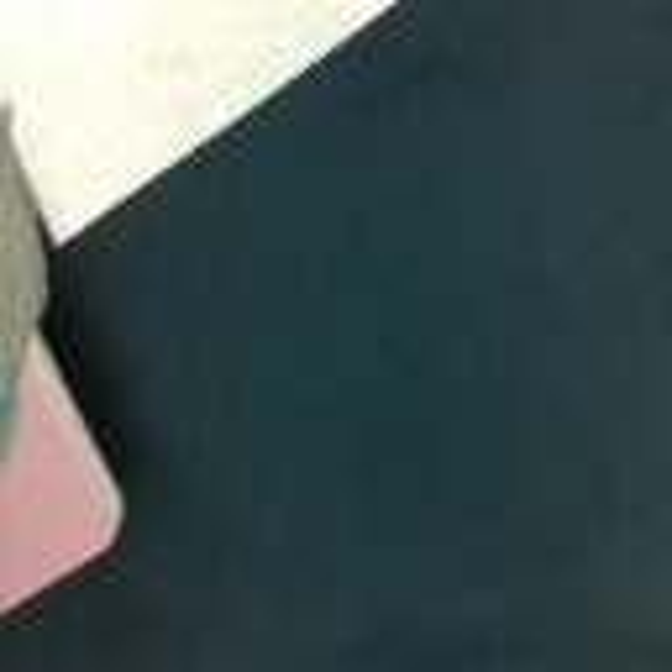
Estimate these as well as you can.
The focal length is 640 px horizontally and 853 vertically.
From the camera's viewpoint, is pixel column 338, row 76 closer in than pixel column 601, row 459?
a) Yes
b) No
a
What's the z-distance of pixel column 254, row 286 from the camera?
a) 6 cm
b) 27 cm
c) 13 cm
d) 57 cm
b
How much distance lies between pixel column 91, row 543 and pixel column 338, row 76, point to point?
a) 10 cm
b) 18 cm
b
